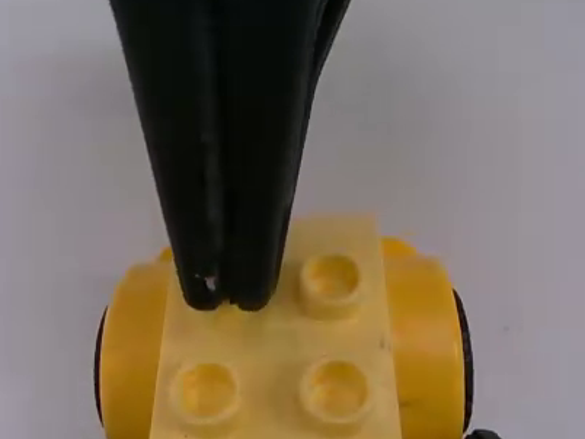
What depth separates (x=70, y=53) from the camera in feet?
0.595

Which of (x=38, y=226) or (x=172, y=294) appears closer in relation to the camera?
(x=172, y=294)

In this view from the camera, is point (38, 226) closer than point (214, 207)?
No

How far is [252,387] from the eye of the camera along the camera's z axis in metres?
0.070

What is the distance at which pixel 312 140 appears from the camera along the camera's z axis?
0.155 m

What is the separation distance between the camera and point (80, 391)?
0.113 m

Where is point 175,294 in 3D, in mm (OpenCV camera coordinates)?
(-17, 11, 80)

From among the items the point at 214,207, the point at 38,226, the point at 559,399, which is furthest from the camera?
the point at 38,226

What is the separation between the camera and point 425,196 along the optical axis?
14.2 cm

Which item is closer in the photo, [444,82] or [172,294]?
[172,294]

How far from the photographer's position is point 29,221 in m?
0.140

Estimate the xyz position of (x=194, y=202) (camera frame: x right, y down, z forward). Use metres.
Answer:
(-0.011, -0.002, 0.064)

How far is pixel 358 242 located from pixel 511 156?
0.084 m

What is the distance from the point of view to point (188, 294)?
7.3 centimetres

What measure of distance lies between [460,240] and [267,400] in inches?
3.12

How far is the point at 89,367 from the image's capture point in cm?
11.6

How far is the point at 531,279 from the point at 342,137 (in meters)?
0.060

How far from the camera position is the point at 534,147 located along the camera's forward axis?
15.1 centimetres

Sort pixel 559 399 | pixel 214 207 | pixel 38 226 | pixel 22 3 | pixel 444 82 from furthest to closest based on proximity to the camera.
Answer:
pixel 22 3
pixel 444 82
pixel 38 226
pixel 559 399
pixel 214 207

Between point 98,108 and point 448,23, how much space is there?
111 mm

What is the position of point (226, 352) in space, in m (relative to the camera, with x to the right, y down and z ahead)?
(-0.009, 0.017, 0.073)

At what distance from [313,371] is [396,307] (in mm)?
21
